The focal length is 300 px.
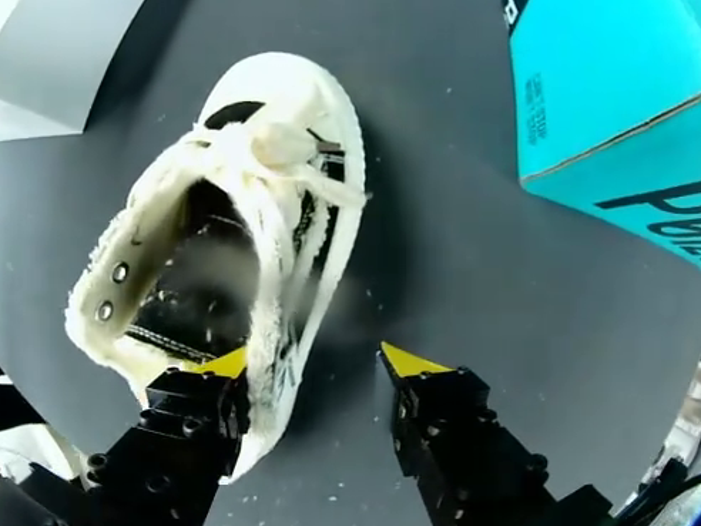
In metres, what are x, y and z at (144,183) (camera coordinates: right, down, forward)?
(-0.081, -0.031, 0.097)

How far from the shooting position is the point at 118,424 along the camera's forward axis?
0.192m

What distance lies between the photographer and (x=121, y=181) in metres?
0.182

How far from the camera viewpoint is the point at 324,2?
170mm

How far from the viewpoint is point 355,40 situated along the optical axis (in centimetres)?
17.1

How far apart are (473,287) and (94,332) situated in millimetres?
198

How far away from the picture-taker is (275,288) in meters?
0.099

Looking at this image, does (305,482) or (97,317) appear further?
(305,482)

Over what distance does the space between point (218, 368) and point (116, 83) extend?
28.2cm

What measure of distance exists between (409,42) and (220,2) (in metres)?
0.174

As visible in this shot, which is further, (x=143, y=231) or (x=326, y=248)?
(x=326, y=248)

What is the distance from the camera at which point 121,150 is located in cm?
18.1

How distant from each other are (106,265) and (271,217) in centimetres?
7.0

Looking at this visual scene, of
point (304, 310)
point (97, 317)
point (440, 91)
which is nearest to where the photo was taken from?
point (97, 317)

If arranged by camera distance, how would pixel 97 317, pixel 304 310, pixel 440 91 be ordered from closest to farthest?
pixel 97 317
pixel 304 310
pixel 440 91

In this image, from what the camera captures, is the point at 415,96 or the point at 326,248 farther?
the point at 415,96

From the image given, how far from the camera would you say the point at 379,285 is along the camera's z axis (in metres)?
0.177

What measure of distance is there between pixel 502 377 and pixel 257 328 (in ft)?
0.545

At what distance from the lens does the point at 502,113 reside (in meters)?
0.169

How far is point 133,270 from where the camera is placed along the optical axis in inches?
3.96

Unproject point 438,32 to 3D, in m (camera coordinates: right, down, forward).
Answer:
(0.070, -0.167, 0.168)

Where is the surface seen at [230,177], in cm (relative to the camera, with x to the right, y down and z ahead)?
(-4.2, -3.0, 9.7)

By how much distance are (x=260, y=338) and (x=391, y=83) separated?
171mm
